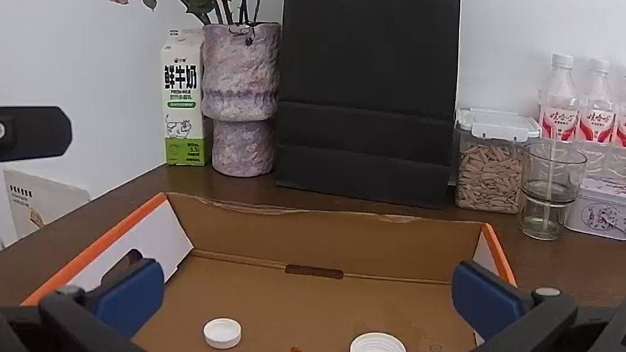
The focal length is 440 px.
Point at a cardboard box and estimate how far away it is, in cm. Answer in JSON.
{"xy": [181, 57], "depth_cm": 70.1}
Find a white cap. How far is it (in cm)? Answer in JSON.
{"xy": [224, 331], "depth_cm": 33.4}
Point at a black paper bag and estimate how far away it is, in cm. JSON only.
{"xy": [369, 38], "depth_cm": 57.7}
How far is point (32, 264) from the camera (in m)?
0.419
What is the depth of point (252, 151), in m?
0.701
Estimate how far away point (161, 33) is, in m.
0.813
